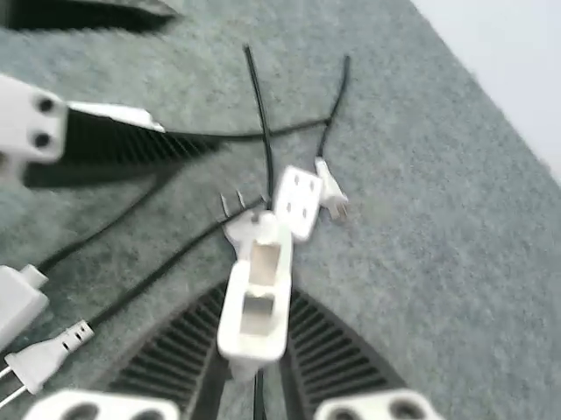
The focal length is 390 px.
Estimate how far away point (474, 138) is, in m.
0.38
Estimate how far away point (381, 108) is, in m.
0.35
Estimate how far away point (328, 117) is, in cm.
33.1
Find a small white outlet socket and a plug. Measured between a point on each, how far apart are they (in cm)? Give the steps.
Small white outlet socket: at (299, 190), depth ≈ 28.3 cm
Plug: at (334, 200), depth ≈ 29.6 cm
Gap in the image plane ≈ 2.8 cm
Depth gap = 29.6 - 28.3 = 1.3 cm
Total distance = √(gap in the image plane² + depth gap²) = √(2.8² + 1.3²) = 3.1 cm
